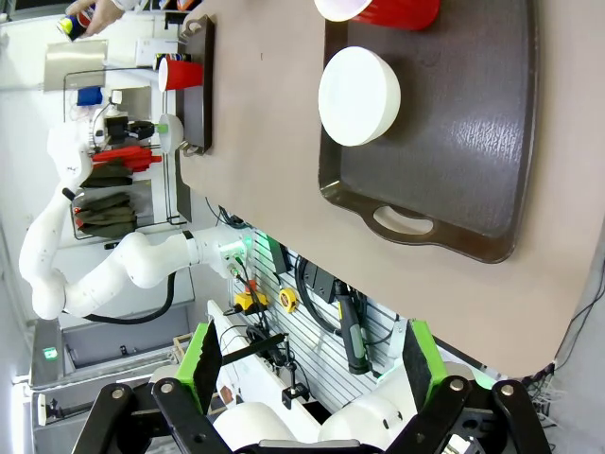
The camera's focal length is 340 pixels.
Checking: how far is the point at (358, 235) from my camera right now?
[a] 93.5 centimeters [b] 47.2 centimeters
[b] 47.2 centimeters
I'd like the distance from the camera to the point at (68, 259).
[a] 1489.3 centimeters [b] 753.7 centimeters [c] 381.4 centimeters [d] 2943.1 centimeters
[c] 381.4 centimeters
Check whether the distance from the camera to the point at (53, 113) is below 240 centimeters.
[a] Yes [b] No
[b] No
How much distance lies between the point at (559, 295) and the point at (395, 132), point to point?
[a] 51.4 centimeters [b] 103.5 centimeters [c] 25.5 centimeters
[c] 25.5 centimeters
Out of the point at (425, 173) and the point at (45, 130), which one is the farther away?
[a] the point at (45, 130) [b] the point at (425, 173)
[a] the point at (45, 130)
